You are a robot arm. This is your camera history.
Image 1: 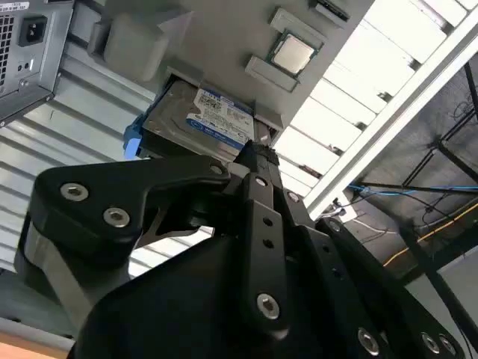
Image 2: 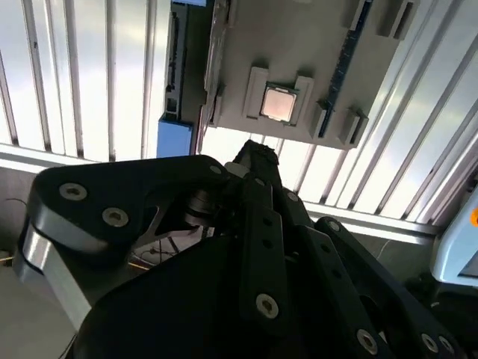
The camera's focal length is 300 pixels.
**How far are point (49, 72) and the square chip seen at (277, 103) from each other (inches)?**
Estimated: 10 inches.

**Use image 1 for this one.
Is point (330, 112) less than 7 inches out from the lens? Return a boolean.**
False

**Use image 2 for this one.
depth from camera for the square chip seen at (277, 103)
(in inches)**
The square chip seen at (277, 103) sits about 12 inches away.

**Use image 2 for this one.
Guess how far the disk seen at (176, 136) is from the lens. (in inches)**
Estimated at 7 inches.

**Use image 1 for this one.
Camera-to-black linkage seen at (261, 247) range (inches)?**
It's 3 inches away.

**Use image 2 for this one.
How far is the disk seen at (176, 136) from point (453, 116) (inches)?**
It comes to 13 inches.

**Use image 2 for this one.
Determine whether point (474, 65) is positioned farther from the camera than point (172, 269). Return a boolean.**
True

